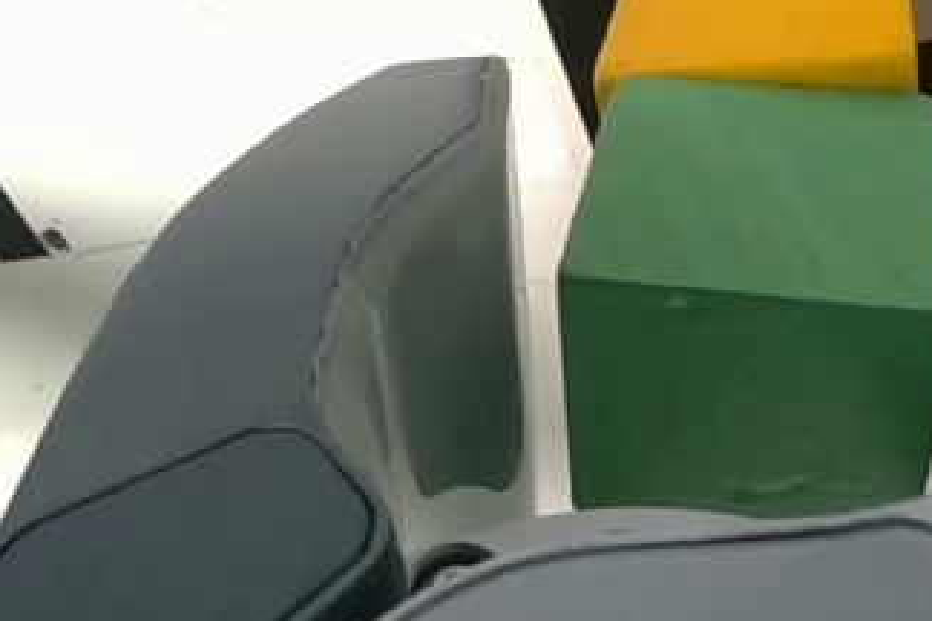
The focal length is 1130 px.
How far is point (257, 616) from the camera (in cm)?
6.4
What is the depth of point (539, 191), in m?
0.266
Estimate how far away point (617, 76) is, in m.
0.141
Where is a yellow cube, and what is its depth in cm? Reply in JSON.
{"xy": [795, 7], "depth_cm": 14.5}
